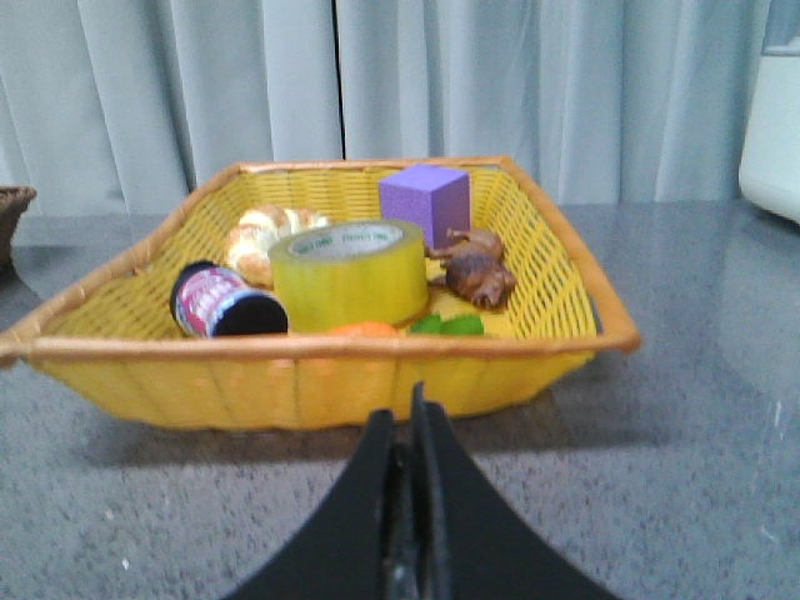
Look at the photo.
In this image, the depth of the tape is roughly 392 millimeters.
Right now, the yellow basket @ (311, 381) is 168 millimeters from the gripper tips.
Taken left-right from the claw, the tape is located 36 millimeters left.
